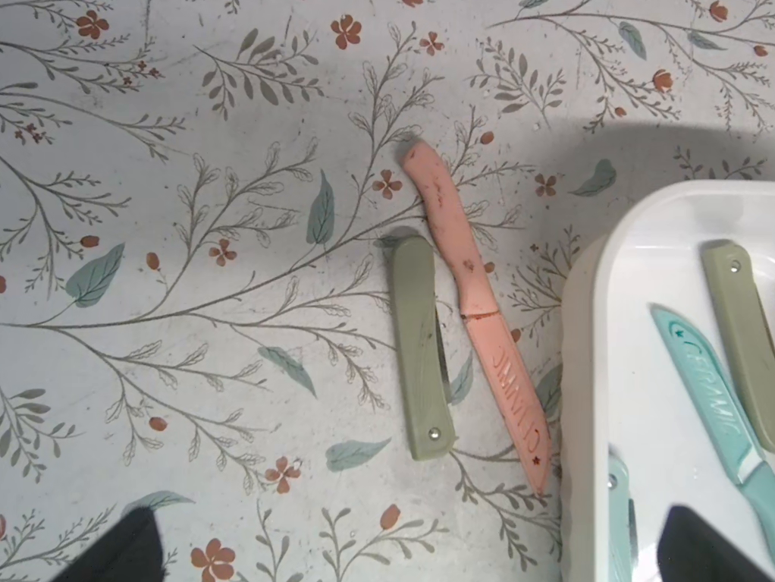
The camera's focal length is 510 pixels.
- How far ahead of your fingertips is the olive folder, counting only the way the gripper faces?
- 13.5 centimeters
- Which way should the end effector shift to line up with the peach blade, left or right?
- Right
- Suppose you drive the end effector forward by 20 centimeters. Would you still come up short of the peach blade?
- No
- Which side of the fingers is the olive folder on, and how far over?
- 0.7 centimeters to the right
